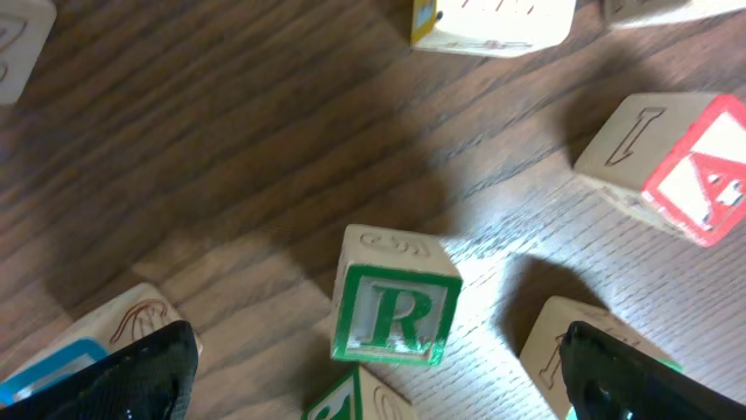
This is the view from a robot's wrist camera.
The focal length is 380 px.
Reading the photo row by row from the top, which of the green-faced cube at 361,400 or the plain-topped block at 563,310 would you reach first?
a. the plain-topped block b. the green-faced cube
a

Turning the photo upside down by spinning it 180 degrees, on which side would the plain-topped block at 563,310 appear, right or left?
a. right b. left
b

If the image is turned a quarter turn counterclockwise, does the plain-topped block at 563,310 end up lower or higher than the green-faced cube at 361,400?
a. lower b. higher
b

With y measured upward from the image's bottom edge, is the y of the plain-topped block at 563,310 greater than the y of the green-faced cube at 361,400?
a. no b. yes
b

